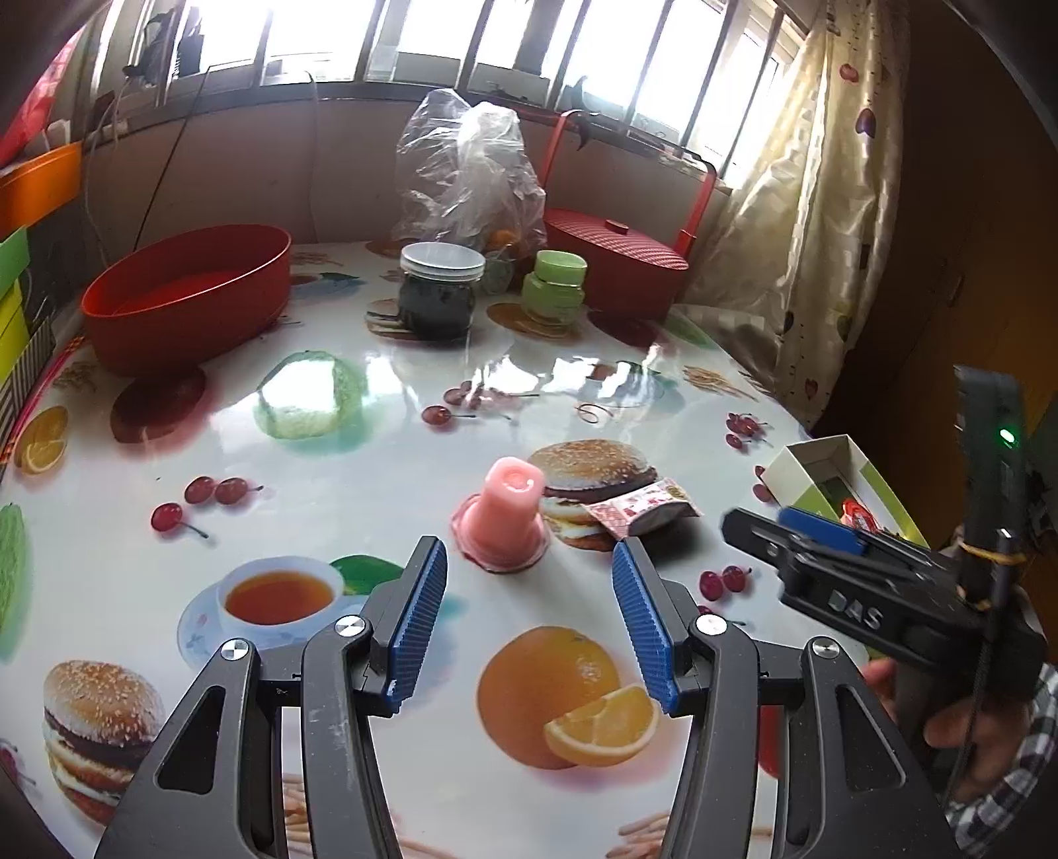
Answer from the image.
**Question:** To place a cup beside the white lid on the side away from the handle, should it go right or left of the white lid in the image?
**Answer:** left

**Question:** Someone behind the camera has a finger on the pink jelly cup. Should I tell them to slide it left or right to reach the handle?
**Answer:** right

**Question:** If you counted objects on each side of the photo's vertical midline, which side's count, right or left, would leave out the red oval tub at column 189, row 298?
**Answer:** right

**Question:** If we keep only the pixel columns to the right of the red-and-white wrapped snack packet at column 645, row 509's center, is the white lid's center kept?
**Answer:** no

